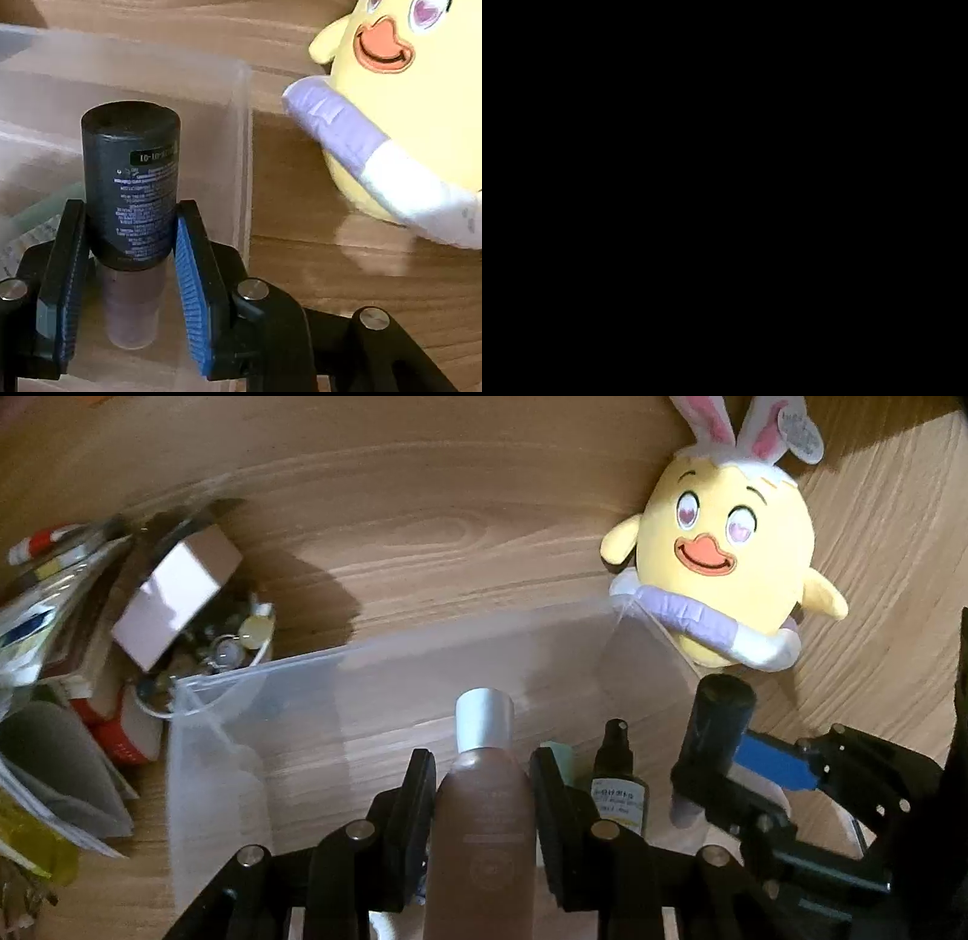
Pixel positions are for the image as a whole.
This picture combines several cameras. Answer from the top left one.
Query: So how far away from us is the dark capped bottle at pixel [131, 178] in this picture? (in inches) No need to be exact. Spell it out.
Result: four inches
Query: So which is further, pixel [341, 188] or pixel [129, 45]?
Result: pixel [341, 188]
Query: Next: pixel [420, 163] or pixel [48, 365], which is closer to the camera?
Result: pixel [48, 365]
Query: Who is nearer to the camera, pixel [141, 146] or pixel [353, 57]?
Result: pixel [141, 146]
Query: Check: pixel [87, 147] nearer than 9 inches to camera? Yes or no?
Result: yes
